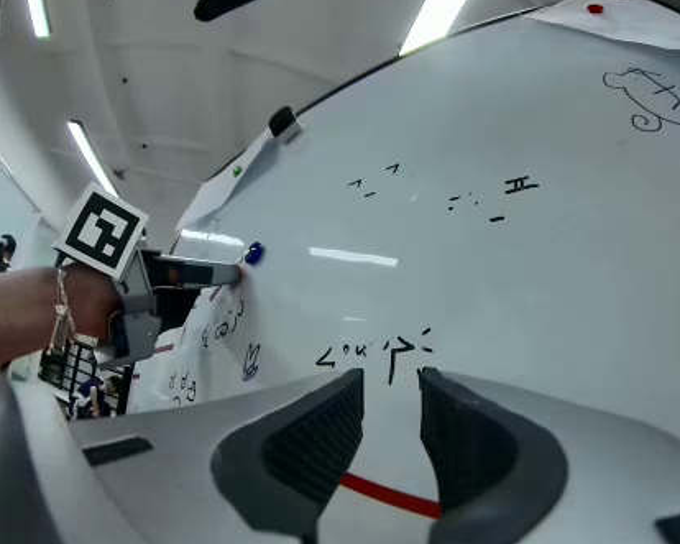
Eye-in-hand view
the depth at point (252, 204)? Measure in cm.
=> The z-distance from the camera to point (252, 204) is 40.8 cm.
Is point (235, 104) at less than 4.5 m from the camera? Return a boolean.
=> True
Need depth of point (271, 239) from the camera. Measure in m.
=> The estimated depth of point (271, 239) from the camera is 0.314 m.
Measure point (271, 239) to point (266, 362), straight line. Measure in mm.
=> The direct distance between point (271, 239) and point (266, 362) works out to 152 mm.
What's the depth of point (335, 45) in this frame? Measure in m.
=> Point (335, 45) has a depth from the camera of 1.782 m.
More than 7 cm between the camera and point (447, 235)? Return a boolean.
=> True
